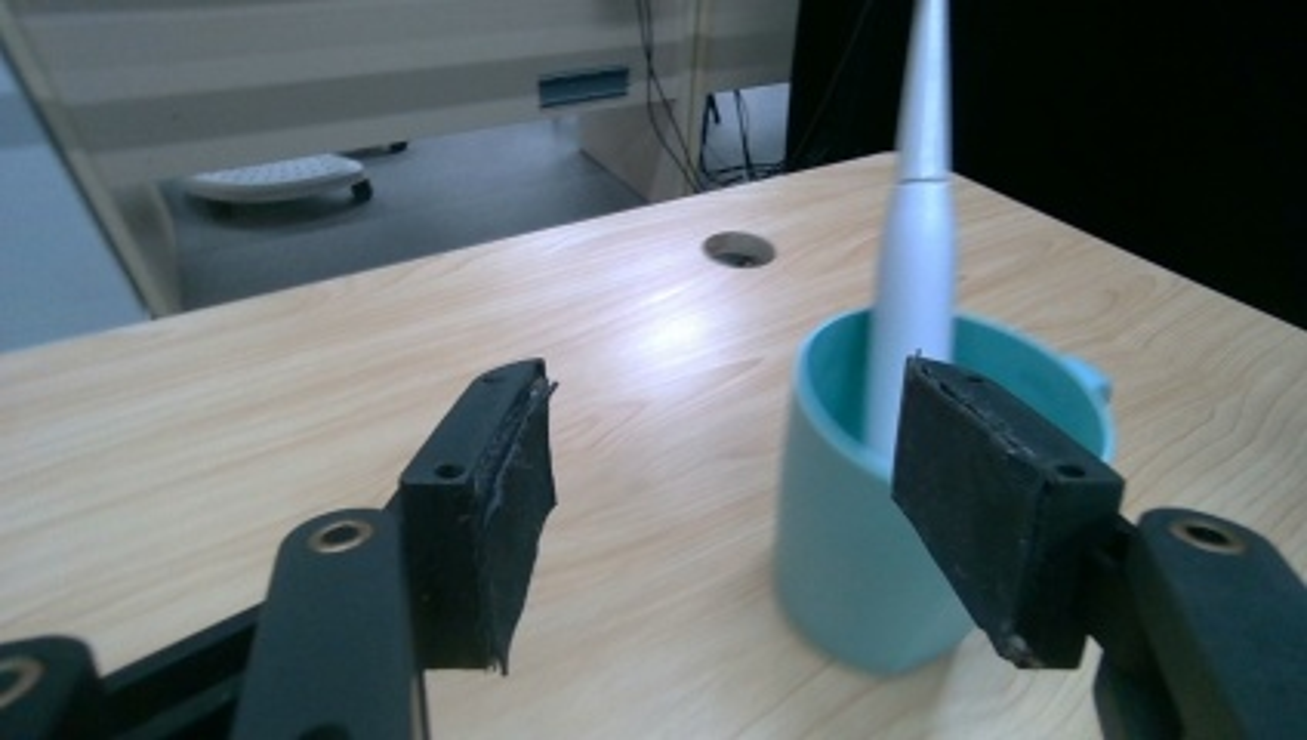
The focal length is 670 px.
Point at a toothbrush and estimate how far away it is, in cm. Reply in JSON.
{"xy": [920, 238], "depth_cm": 19.9}
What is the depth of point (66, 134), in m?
1.061
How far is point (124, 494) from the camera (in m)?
0.276
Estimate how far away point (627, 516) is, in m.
0.277
